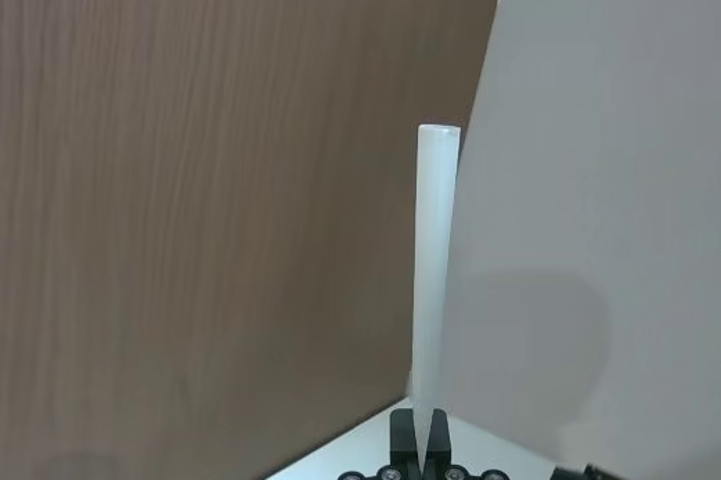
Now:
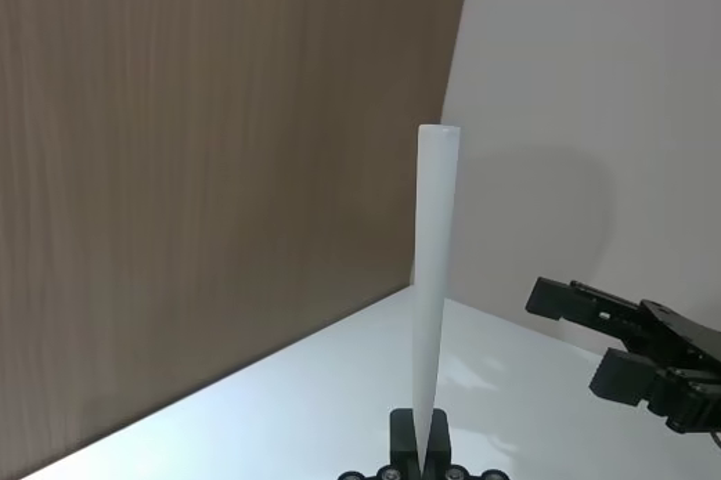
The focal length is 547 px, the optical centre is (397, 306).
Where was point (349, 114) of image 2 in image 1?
[357, 240]
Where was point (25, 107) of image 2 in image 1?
[50, 264]
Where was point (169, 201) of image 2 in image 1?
[179, 337]
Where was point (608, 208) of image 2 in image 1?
[606, 330]
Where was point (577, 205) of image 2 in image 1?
[576, 326]
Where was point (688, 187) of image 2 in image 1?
[684, 315]
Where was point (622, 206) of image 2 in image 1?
[620, 330]
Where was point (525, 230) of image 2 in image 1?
[524, 347]
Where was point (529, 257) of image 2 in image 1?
[528, 374]
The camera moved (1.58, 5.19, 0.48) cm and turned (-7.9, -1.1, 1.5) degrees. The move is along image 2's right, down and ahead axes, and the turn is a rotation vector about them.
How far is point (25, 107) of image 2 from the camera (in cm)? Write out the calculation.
Match in image 1: (50, 264)
Lens distortion: small
Corrected for the turn = (50, 264) rotated by (7.9, 1.1, -1.5) degrees = (56, 197)
Shift in y = 197 − 107 = 90 px
Pixels from centre = 197 − 306 = -109 px
Depth = (focal length × move down − pixels from centre × move ahead) ÷ shift = (547 × 5.19 − (-109) × 0.48) ÷ 90 = (2838.93 − (-52.32)) ÷ 90 = 2891.25 ÷ 90 = 32.1 cm
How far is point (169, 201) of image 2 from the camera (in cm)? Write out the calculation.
Match in image 1: (179, 337)
Lens distortion: small
Corrected for the turn = (179, 337) rotated by (7.9, 1.1, -1.5) degrees = (191, 267)
Shift in y = 267 − 201 = 66 px
Pixels from centre = 267 − 306 = -39 px
Depth = (focal length × move down − pixels from centre × move ahead) ÷ shift = (547 × 5.19 − (-39) × 0.48) ÷ 66 = (2838.93 − (-18.72)) ÷ 66 = 2857.65 ÷ 66 = 43.3 cm
